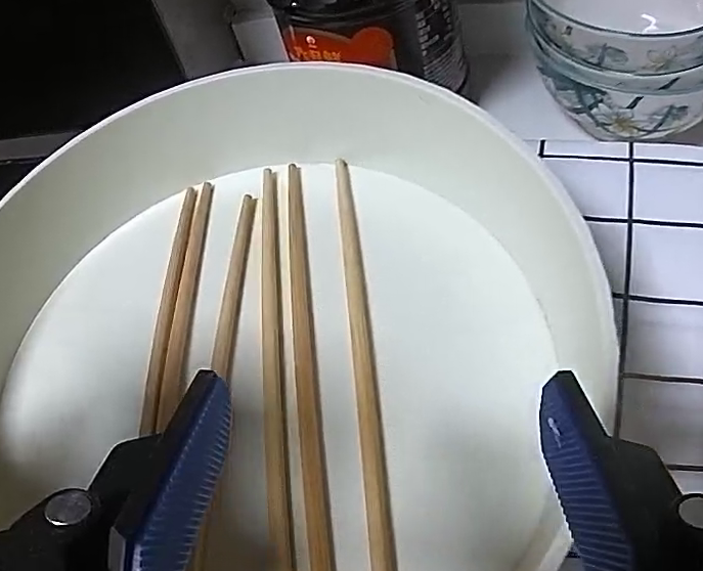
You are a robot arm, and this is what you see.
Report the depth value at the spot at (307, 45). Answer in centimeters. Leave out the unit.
29.7
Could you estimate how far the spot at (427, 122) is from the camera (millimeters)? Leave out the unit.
263
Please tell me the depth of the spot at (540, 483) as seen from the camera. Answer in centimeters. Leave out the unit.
20.8
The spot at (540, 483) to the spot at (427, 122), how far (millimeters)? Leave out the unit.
154
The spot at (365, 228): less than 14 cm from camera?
No
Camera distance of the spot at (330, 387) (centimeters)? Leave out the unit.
24.9
